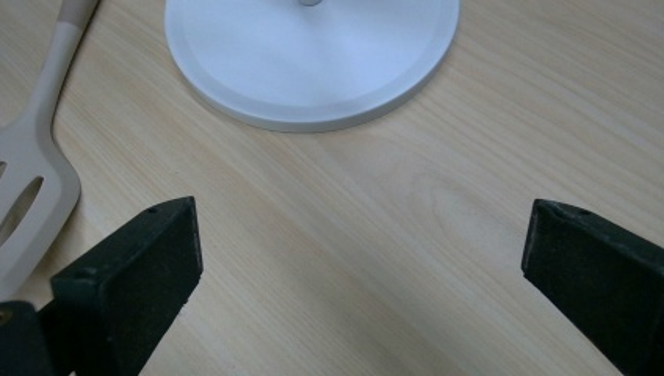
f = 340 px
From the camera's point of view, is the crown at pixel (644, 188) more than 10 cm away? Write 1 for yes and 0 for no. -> I can't see the crown here.
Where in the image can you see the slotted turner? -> (32, 180)
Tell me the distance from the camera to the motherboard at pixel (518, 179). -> I don't see the motherboard anywhere in the frame.
